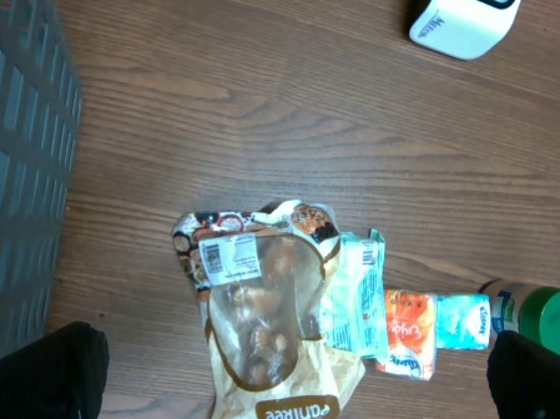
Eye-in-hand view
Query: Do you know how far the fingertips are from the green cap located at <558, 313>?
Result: That's about 360 millimetres.
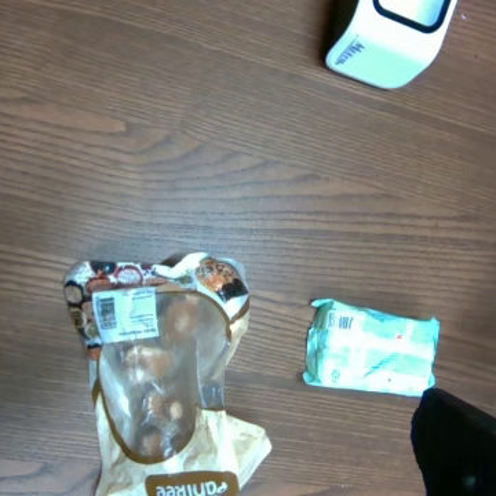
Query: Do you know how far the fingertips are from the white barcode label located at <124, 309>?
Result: That's about 252 millimetres.
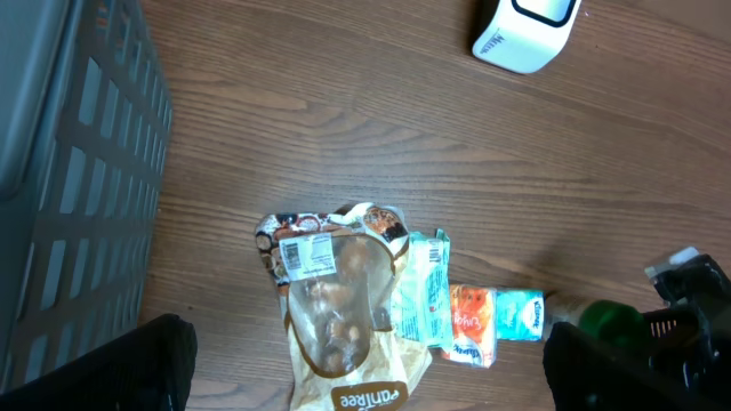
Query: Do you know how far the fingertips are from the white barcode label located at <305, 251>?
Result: That's about 249 millimetres.
